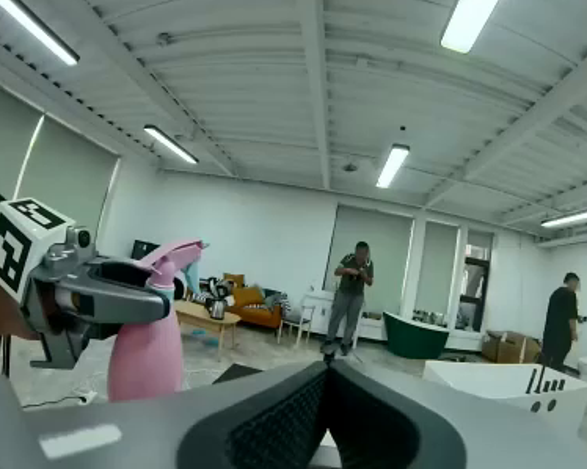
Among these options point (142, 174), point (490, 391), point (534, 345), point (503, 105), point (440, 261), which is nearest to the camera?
point (490, 391)

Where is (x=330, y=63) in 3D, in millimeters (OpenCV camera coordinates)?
(271, -1465, 1787)

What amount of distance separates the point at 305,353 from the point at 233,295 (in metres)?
1.618

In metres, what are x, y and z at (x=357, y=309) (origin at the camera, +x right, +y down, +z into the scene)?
(0.944, 1.141, 3.380)

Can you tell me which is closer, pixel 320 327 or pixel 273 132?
pixel 273 132

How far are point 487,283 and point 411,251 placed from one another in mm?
1866

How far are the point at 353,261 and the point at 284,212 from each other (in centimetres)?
191.3

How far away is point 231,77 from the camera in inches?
88.59

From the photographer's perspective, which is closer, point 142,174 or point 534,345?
point 534,345

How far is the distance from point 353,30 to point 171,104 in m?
2.411

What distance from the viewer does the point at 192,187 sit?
5.167 m

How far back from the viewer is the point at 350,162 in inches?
115.97

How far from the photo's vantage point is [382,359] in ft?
10.229

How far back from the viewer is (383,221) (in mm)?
4467

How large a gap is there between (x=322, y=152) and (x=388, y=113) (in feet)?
3.463

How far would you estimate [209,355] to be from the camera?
103.76 inches

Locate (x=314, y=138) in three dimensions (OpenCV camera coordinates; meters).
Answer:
(0.268, -1.315, 3.150)

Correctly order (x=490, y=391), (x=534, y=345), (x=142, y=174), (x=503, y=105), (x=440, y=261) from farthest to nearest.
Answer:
(x=142, y=174) > (x=440, y=261) > (x=534, y=345) > (x=503, y=105) > (x=490, y=391)

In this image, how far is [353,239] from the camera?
4.501 meters

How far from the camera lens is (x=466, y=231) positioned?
409.2 centimetres

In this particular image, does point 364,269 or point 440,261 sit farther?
point 440,261

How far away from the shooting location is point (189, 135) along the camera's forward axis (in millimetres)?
3343

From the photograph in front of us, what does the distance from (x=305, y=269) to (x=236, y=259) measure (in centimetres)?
139.5
